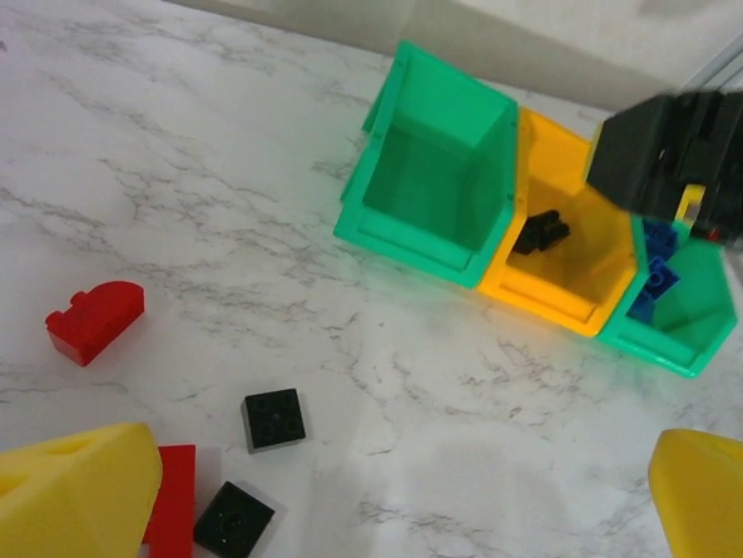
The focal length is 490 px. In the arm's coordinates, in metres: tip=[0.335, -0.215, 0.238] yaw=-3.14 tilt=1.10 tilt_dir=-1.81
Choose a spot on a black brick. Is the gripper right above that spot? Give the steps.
Black brick: pixel (234, 521)
Going straight down, the gripper lands at: (237, 530)
Error right in the image ≈ -0.001 m
Error up in the image ≈ 0.004 m
Image right, in the arm's axes = (cos(yaw), sin(yaw)) = (cos(-3.14), sin(-3.14)) = (-1.000, -0.002)
Image up, in the arm's axes = (-sin(yaw), cos(yaw)) = (0.002, -1.000)
Move = error right × image right + error up × image up = -0.001 × (-1.000, -0.002) + 0.004 × (0.002, -1.000) = (0.001, -0.004) m
Target = tip + move = (0.335, -0.215) + (0.001, -0.004) = (0.336, -0.219) m
Length of the move = √(0.001² + (-0.004)²) = 0.004 m
Lined up (within 0.02 m)? 0.004 < 0.02, so yes
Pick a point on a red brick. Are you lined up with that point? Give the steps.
Red brick: pixel (171, 510)
Going straight down, the gripper lands at: (237, 530)
Error right in the image ≈ -0.034 m
Error up in the image ≈ 0.006 m
Image right, in the arm's axes = (cos(yaw), sin(yaw)) = (cos(-3.14), sin(-3.14)) = (-1.000, -0.002)
Image up, in the arm's axes = (-sin(yaw), cos(yaw)) = (0.002, -1.000)
Move = error right × image right + error up × image up = -0.034 × (-1.000, -0.002) + 0.006 × (0.002, -1.000) = (0.034, -0.006) m
Target = tip + move = (0.335, -0.215) + (0.034, -0.006) = (0.369, -0.221) m
Length of the move = √(0.034² + (-0.006)²) = 0.035 m
Lined up (within 0.02 m)? 0.035 ≥ 0.02, so no
